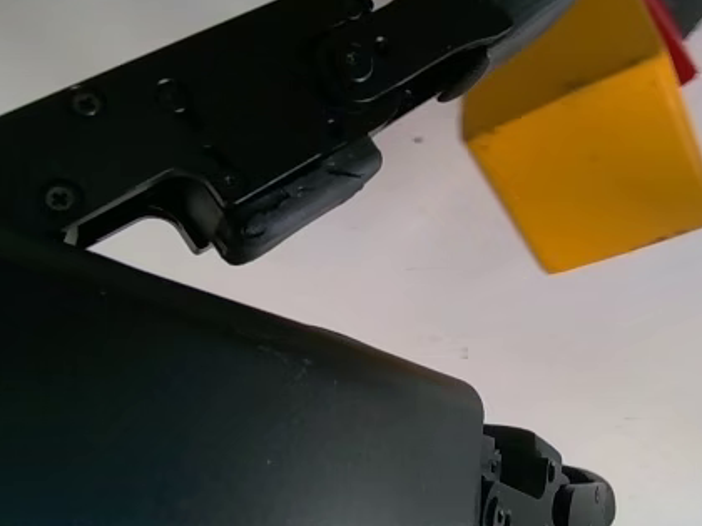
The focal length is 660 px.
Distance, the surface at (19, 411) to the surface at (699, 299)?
Approx. 308 millimeters

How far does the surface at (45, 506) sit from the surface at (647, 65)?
Approx. 122 millimeters

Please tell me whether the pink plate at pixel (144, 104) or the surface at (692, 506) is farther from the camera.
Not in the image

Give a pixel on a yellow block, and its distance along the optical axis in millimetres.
(597, 132), 134 millimeters

